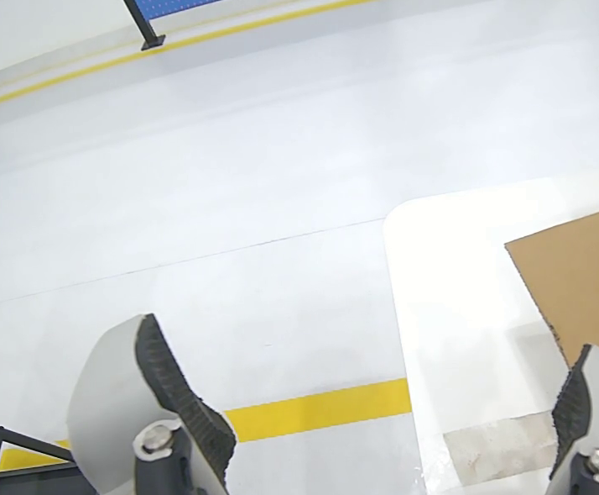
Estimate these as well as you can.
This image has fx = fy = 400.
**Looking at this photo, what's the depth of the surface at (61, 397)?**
128.5 cm

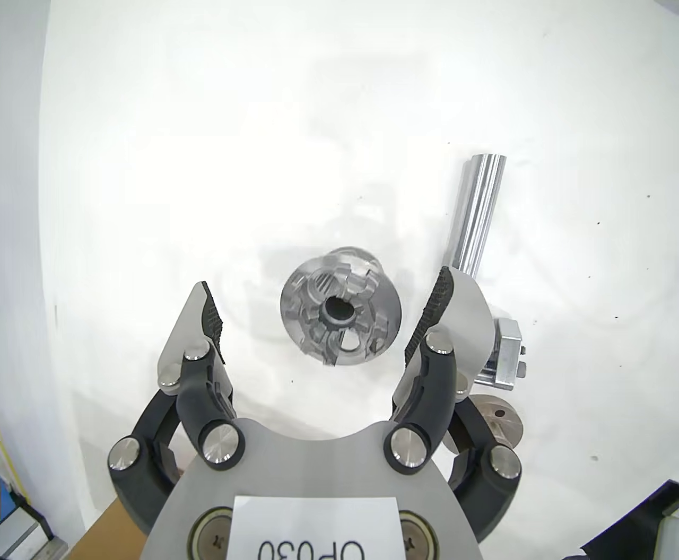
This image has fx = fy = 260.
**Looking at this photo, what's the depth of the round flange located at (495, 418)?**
16.2 cm

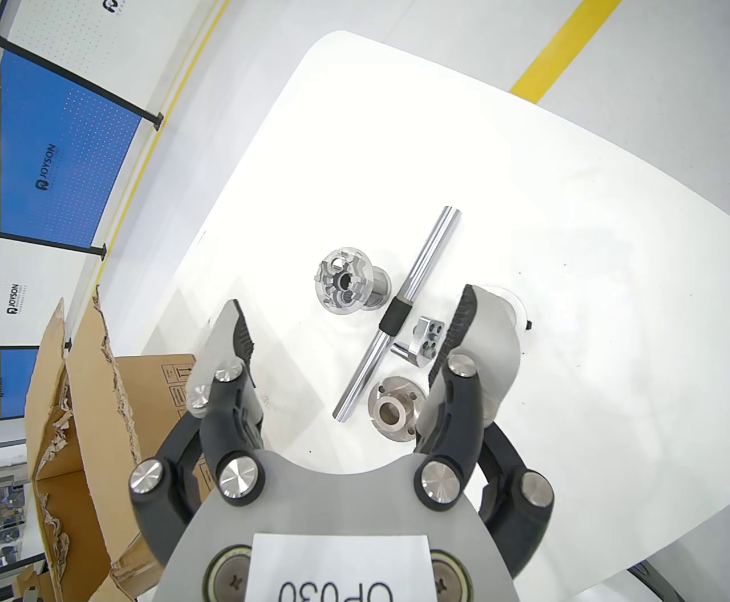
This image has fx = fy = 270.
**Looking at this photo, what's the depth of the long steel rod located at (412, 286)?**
24.0 cm

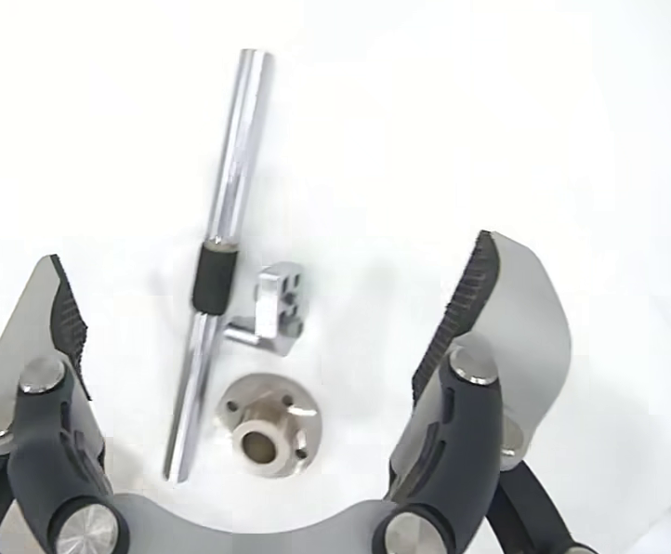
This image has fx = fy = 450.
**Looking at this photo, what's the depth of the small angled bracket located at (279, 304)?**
19.3 cm

